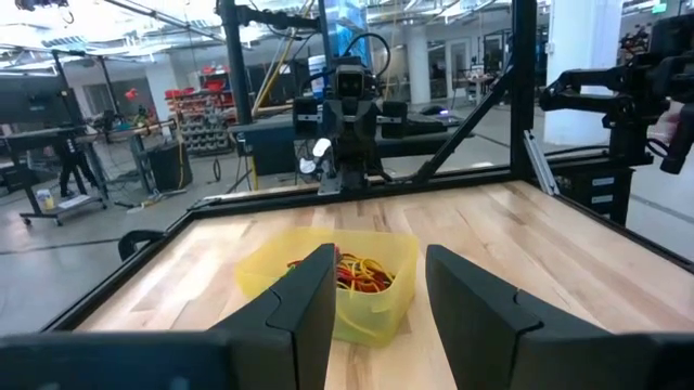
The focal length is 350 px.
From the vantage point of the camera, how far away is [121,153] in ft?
12.082

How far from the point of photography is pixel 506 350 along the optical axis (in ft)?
0.202

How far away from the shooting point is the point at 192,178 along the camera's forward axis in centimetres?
326.9

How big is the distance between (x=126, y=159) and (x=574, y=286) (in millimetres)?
4253

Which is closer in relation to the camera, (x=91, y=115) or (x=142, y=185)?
(x=142, y=185)

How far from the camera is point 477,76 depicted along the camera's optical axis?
3337mm

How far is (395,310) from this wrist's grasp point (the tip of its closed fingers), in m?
0.186

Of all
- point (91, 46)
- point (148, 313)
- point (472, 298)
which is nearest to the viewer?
point (472, 298)

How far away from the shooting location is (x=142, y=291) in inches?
15.15

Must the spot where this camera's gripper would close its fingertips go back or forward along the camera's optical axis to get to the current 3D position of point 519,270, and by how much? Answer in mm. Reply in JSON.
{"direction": "forward", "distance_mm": 230}

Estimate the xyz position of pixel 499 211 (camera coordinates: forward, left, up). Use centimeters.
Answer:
(45.2, -19.3, -1.8)

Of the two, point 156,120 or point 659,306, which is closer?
point 659,306

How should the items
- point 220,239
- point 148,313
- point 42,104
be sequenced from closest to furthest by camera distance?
point 148,313
point 220,239
point 42,104

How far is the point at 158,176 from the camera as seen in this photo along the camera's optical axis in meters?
3.183

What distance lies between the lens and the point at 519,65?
56.9cm

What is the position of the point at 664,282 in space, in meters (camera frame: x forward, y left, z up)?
(0.300, -0.272, -0.073)

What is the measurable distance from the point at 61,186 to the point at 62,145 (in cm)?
38.1

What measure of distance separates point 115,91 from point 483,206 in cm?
406.8

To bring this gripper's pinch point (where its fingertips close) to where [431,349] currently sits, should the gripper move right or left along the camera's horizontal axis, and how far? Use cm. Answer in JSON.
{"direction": "right", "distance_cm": 5.2}

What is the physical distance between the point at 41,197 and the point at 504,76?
3.947 metres

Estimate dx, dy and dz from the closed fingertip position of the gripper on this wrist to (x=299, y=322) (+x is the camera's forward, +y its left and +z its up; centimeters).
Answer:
(-4.8, 1.9, -0.3)

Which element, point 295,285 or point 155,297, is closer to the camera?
point 295,285

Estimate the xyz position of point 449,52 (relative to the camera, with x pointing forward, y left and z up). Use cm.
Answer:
(327.9, -93.3, 136.7)

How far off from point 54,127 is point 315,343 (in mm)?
4001

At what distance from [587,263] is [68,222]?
11.084 feet

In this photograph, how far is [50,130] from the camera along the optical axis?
2986 mm

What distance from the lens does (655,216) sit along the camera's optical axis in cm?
158.3
